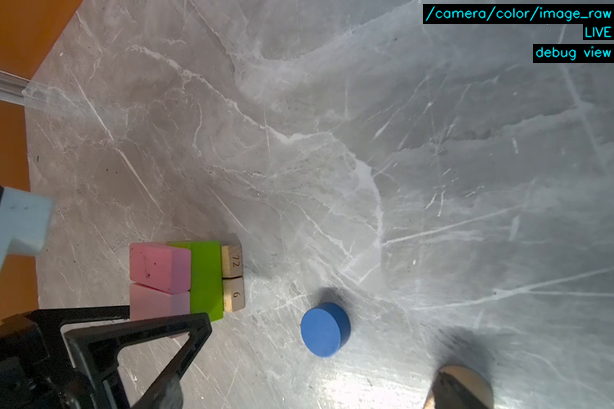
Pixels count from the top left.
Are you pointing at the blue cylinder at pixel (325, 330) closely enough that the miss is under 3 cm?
no
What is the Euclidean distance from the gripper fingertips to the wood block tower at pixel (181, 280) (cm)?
13.3
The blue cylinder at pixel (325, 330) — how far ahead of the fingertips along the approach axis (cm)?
6.6
